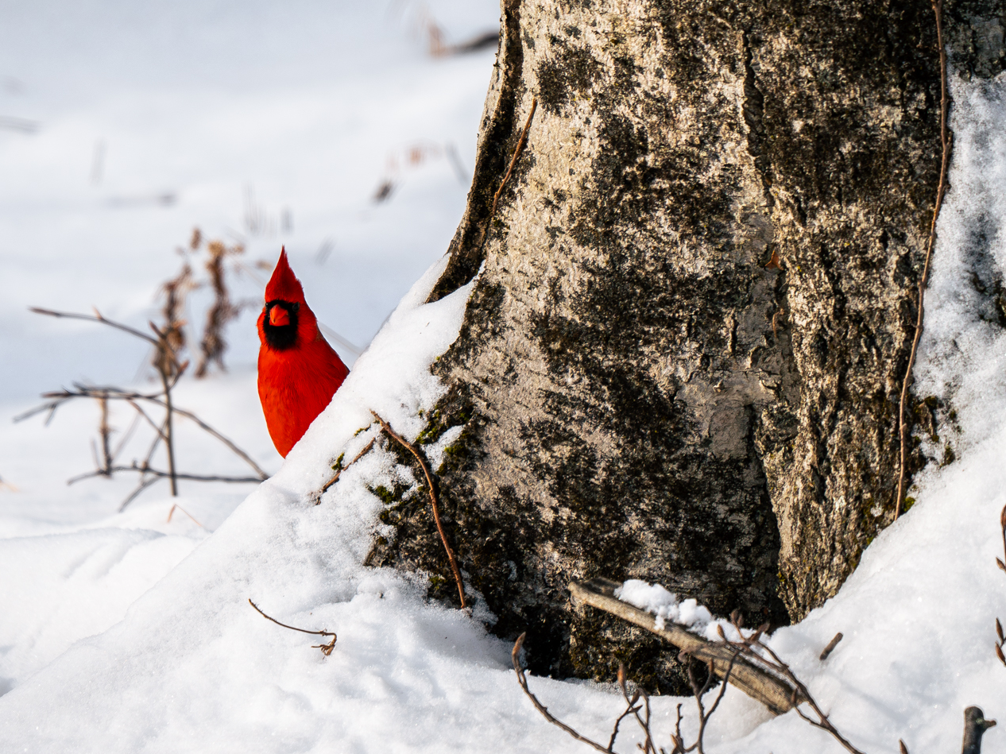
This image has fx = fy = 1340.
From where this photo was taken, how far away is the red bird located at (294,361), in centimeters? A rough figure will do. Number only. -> 79
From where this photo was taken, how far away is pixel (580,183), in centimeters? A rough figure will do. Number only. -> 54
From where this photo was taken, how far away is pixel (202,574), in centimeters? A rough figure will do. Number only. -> 57
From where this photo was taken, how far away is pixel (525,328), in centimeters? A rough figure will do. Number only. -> 56
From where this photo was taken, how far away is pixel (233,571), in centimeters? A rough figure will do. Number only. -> 56
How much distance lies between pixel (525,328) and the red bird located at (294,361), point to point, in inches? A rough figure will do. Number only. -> 10
